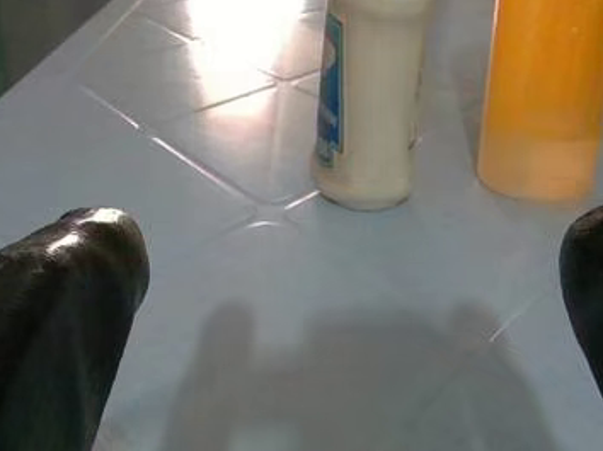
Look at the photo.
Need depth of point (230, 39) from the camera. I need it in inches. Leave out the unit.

21.4

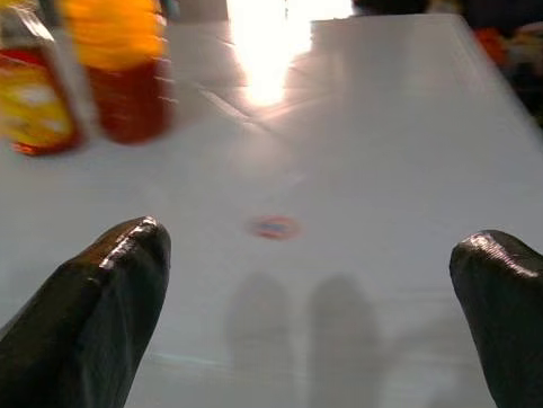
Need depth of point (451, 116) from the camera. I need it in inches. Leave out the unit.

15.1

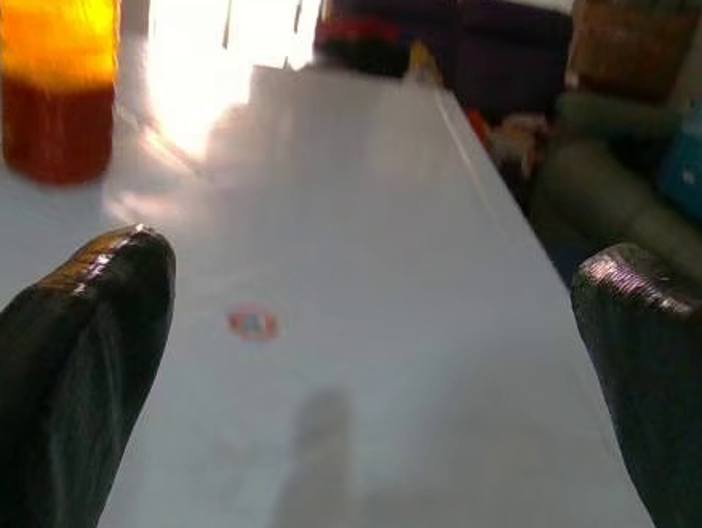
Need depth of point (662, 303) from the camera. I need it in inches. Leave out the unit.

3.2

